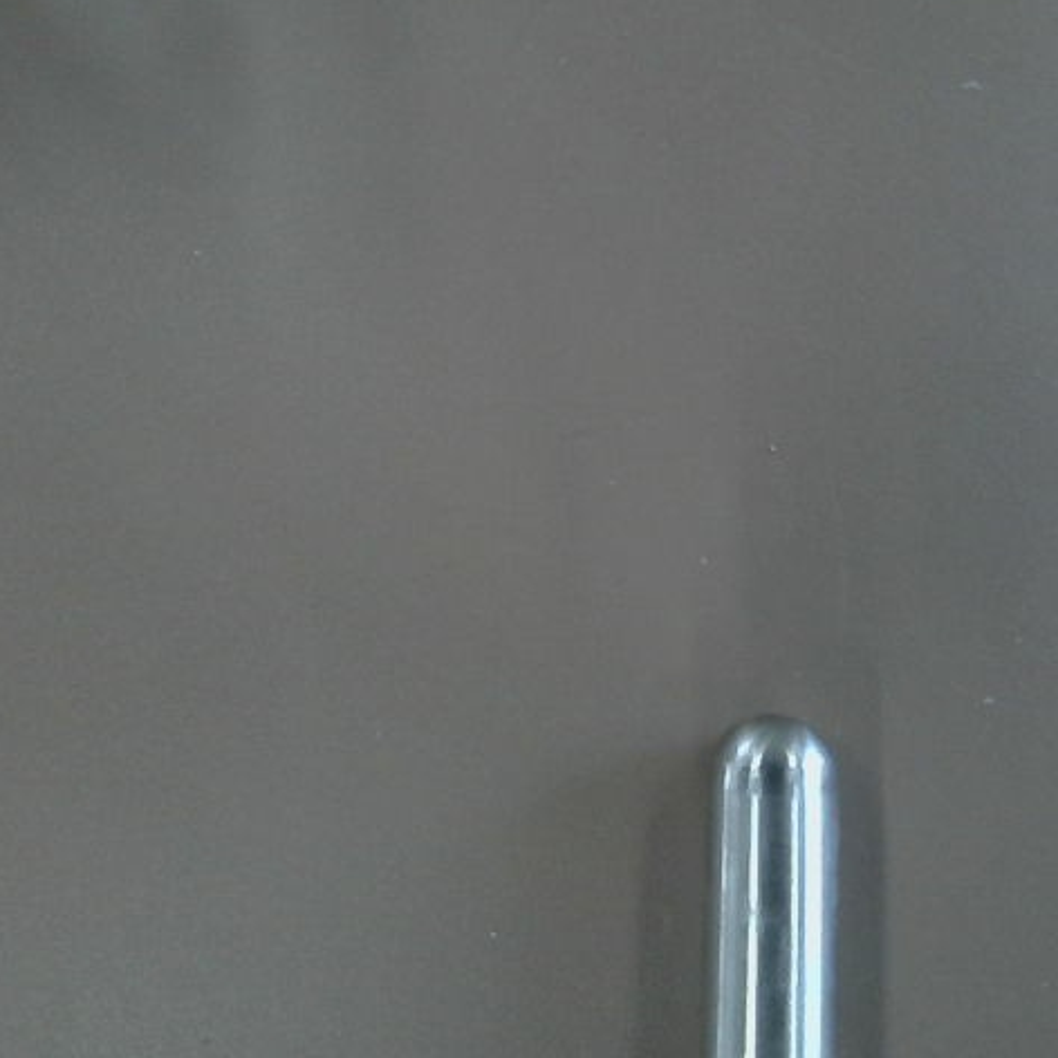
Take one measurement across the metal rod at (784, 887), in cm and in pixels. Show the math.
Real size ~ 2.3 cm
Edge pixels: (710, 887), (836, 888)
Size in the image = sqrt((836 - 710)**2 + (888 - 887)**2) = 126 px
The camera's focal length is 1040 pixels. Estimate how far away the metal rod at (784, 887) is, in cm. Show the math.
Distance = focal length * real size / size in the image = 1040 * 2.3 / 126 = 19.0 cm
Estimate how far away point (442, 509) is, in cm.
21.7
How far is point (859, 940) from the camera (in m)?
0.21
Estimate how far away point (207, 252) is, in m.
0.22
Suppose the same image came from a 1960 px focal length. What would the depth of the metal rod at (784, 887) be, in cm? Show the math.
Distance = focal length * real size / size in the image = 1960 * 2.3 / 126 = 35.8 cm
